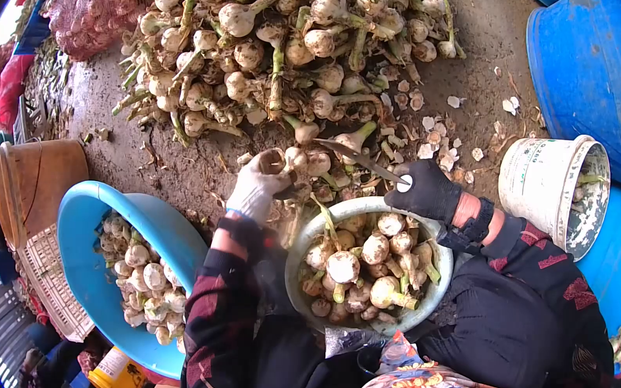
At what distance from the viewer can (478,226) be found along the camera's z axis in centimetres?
24.7

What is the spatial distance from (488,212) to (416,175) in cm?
11.0

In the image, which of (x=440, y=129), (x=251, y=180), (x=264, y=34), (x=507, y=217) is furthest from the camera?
(x=440, y=129)

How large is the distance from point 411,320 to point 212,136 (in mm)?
592

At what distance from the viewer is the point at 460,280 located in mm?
339

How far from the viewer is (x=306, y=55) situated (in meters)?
0.312

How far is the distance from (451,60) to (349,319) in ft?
2.033

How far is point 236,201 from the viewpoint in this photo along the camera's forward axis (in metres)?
0.347

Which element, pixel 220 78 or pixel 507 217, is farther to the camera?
pixel 220 78

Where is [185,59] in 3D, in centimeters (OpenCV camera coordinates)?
(-20.6, -22.0, 30.8)

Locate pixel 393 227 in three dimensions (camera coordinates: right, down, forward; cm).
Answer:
(14.7, 5.9, 40.4)

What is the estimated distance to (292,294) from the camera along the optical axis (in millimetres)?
431

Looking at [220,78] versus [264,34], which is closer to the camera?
[264,34]

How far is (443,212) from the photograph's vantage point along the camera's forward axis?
0.872 ft

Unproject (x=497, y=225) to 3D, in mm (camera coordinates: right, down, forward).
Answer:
(238, 39, 234)

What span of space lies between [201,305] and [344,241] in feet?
0.890

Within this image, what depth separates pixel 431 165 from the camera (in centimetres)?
27.5

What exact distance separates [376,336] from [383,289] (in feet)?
0.437

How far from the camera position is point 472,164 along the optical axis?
0.456 metres

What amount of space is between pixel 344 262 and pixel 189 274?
0.841ft

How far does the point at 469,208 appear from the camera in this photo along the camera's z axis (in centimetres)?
25.1

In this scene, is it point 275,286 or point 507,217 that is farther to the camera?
point 275,286

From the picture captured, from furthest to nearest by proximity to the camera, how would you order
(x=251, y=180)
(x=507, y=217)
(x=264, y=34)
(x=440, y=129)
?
1. (x=440, y=129)
2. (x=251, y=180)
3. (x=264, y=34)
4. (x=507, y=217)
